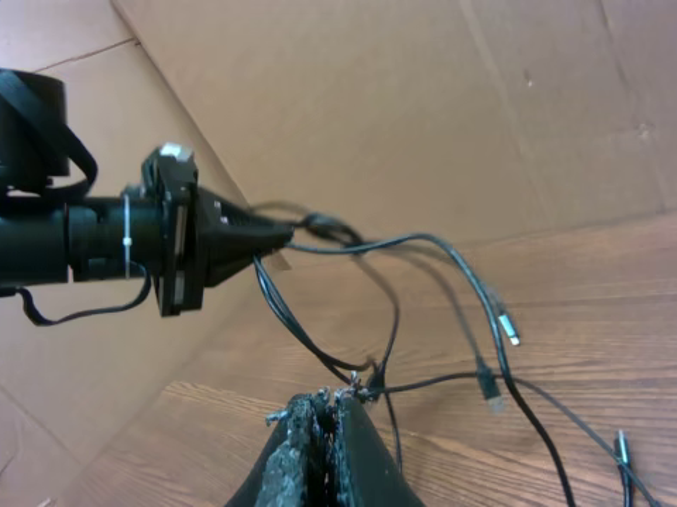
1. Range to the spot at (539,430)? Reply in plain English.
The depth of the spot at (539,430) is 42.6 centimetres.
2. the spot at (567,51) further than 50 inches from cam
No.
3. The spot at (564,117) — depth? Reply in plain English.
The depth of the spot at (564,117) is 58.4 centimetres.
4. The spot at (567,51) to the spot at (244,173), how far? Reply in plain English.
distance from the spot at (567,51) to the spot at (244,173) is roughly 70.8 centimetres
